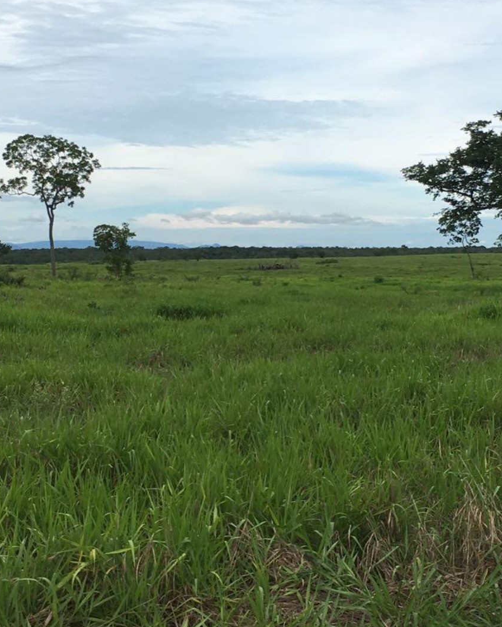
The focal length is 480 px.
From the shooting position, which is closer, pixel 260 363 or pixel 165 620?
pixel 165 620

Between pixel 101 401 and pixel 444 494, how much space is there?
385cm

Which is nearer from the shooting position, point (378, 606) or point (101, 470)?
point (378, 606)

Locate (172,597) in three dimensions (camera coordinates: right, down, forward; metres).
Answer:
(-0.42, 1.53, 2.64)

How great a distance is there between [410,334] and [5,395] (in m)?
7.58

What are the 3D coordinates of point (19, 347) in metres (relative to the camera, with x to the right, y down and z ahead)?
(-4.14, 0.60, 8.64)

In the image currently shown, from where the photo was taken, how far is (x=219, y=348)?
8.92 m

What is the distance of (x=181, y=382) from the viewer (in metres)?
6.20

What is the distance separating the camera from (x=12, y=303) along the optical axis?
47.0 ft

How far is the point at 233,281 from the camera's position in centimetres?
3815

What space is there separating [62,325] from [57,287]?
52.2 feet

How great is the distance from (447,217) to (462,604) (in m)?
33.9

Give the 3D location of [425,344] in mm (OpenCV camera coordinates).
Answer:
(3375, 605, 9168)

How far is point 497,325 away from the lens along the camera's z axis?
11.4m

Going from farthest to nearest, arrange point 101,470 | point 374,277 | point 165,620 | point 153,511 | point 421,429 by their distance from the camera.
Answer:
1. point 374,277
2. point 421,429
3. point 101,470
4. point 153,511
5. point 165,620

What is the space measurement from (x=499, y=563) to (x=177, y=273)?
55724 millimetres

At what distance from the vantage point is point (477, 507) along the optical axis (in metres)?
3.16

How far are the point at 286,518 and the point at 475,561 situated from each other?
1156 mm

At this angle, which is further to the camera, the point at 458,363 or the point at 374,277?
the point at 374,277

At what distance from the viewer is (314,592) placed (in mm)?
2705

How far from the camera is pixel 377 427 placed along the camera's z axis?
442 centimetres

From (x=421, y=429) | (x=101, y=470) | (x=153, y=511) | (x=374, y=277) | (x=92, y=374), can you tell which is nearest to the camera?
(x=153, y=511)

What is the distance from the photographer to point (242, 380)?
20.5 ft
